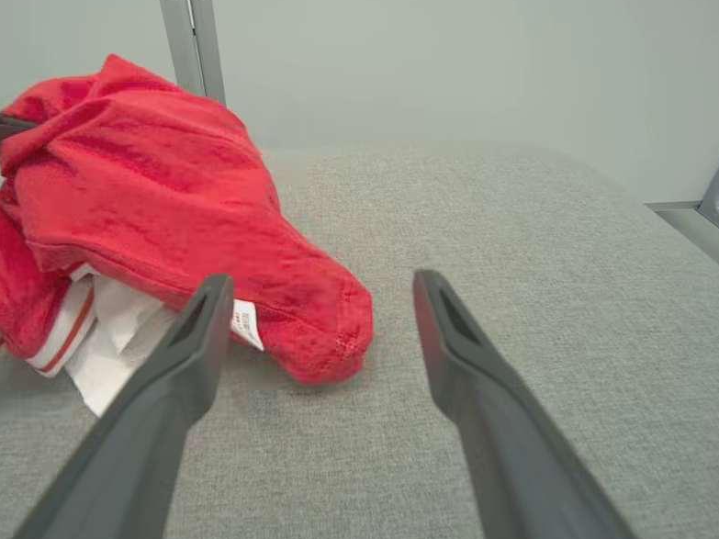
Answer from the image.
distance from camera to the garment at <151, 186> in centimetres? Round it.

Its depth is about 19 centimetres.

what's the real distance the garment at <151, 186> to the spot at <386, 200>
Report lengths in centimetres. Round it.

They're about 19 centimetres apart.

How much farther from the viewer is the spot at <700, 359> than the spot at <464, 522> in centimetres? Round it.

7 centimetres more distance.

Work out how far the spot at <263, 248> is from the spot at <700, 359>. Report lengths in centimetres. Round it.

Close to 22 centimetres.

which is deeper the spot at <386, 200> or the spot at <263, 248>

The farther one is the spot at <386, 200>.

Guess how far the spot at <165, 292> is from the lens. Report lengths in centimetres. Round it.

I'd estimate 18 centimetres.

